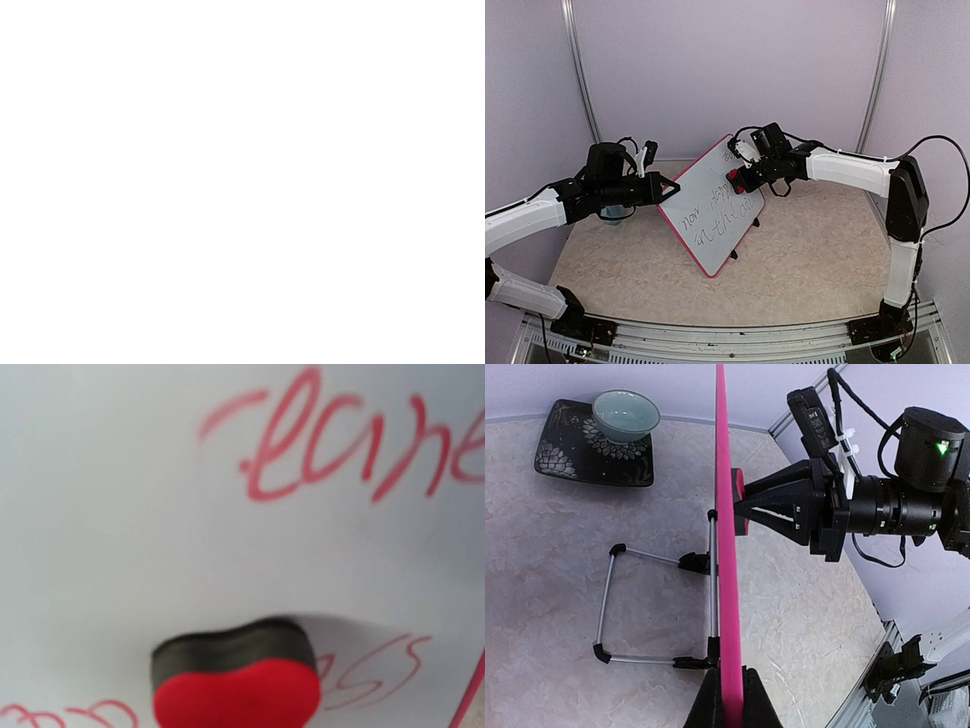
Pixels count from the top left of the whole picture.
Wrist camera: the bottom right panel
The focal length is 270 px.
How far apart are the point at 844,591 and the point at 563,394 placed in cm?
75.0

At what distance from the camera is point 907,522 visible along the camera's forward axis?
210 millimetres

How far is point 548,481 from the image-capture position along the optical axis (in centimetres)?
32.5

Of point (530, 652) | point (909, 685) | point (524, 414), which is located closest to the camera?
point (530, 652)

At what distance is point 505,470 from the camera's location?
288mm

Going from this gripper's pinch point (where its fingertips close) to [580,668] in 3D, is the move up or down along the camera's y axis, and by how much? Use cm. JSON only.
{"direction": "down", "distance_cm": 8.7}

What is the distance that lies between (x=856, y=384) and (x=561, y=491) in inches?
31.25

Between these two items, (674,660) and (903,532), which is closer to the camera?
(903,532)

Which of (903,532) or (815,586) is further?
(815,586)

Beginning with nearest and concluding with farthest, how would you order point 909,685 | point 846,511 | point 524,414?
point 846,511, point 524,414, point 909,685

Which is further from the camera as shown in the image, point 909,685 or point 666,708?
point 909,685

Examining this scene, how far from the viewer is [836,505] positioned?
0.662ft

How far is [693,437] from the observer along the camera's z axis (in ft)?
1.86

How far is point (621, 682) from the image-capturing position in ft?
0.87

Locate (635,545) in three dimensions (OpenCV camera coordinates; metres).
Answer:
(-0.131, -0.002, 0.367)

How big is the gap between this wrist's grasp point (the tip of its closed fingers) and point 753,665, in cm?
31.0

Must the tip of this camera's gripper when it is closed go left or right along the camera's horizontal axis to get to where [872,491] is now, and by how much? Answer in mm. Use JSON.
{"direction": "right", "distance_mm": 124}

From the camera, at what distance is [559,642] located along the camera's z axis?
248 millimetres

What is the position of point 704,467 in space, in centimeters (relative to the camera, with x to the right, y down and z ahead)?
(-4.9, -16.0, 53.3)

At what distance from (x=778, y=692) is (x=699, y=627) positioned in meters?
0.17

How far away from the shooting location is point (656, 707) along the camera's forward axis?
0.891ft

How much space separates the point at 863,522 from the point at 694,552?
262 mm

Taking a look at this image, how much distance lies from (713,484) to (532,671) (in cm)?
44.3

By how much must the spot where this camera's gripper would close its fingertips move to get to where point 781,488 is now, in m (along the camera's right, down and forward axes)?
(0.046, -0.101, 0.134)

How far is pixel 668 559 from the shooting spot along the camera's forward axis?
1.248ft

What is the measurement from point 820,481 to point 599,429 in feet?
1.16

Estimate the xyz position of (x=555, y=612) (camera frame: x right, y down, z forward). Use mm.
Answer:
(-200, 77, 261)
